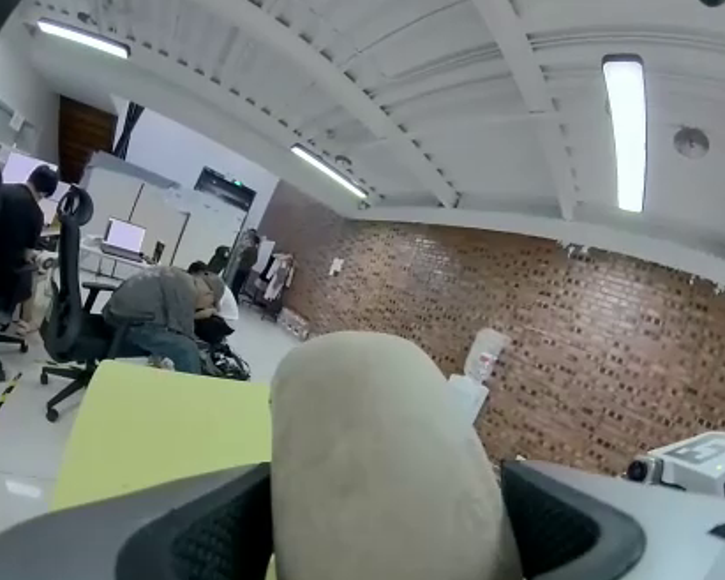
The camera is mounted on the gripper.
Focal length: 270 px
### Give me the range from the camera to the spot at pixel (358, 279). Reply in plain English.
The distance between the lens and the spot at pixel (358, 279) is 422.3 cm.

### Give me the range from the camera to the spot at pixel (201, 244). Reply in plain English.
The distance between the lens and the spot at pixel (201, 244) is 436.5 cm.

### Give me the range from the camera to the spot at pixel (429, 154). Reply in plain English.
The distance between the lens and the spot at pixel (429, 154) is 288.0 cm.

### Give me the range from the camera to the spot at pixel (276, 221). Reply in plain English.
The distance between the lens and the spot at pixel (276, 221) is 789.1 cm.

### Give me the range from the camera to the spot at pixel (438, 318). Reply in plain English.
The distance between the lens and the spot at pixel (438, 318) is 295.9 cm.

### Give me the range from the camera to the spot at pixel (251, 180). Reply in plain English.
The distance between the lens and the spot at pixel (251, 180) is 745.5 cm.

